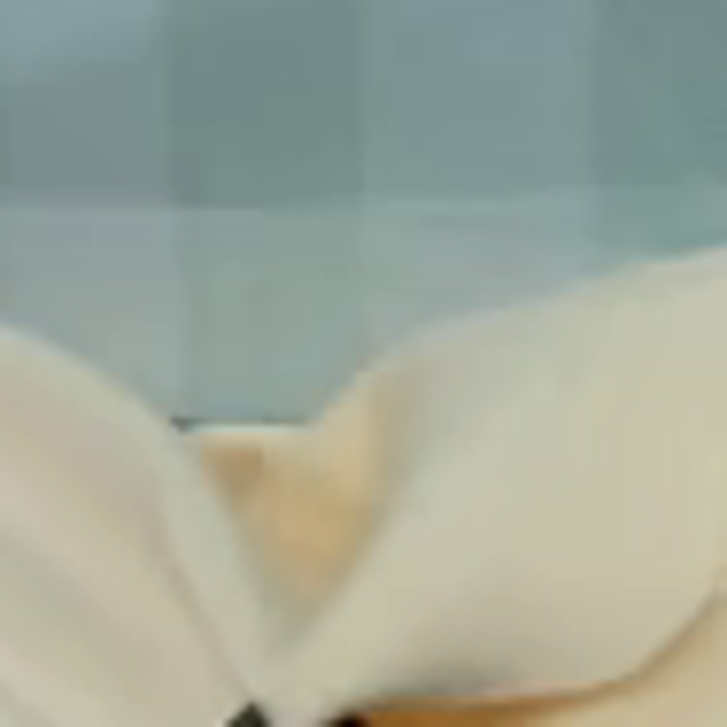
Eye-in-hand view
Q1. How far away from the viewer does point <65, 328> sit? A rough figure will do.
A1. roughly 33 centimeters

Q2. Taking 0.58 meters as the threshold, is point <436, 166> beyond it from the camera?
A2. no

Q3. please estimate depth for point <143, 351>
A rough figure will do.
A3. roughly 33 centimeters

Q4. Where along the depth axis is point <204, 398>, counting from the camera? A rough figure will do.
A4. roughly 32 centimeters

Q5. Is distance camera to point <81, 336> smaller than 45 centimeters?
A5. yes

